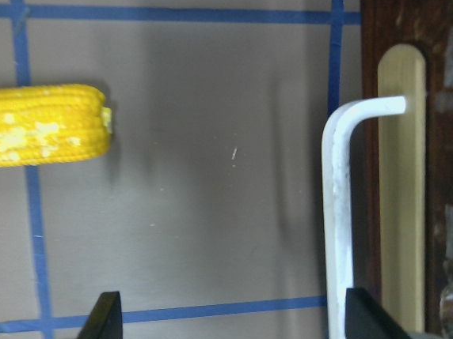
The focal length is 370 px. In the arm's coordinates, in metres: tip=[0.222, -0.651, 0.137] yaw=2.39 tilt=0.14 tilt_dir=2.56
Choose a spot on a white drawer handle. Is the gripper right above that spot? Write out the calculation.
White drawer handle: at (338, 213)
Going straight down, the gripper lands at: (194, 221)
Error right in the image ~ 0.048 m
Error up in the image ~ 0.035 m
Image right, in the arm's axes = (cos(yaw), sin(yaw)) = (cos(2.39), sin(2.39)) = (-0.731, 0.683)
Image up, in the arm's axes = (-sin(yaw), cos(yaw)) = (-0.683, -0.731)
Move = error right * image right + error up * image up = 0.048 * (-0.731, 0.683) + 0.035 * (-0.683, -0.731) = (-0.059, 0.007) m
Goal = tip + move = (0.222, -0.651) + (-0.059, 0.007) = (0.163, -0.644) m
Length of the move = sqrt((-0.059)**2 + 0.007**2) = 0.059 m
Lined up (within 0.02 m)? 0.059 >= 0.02, so no
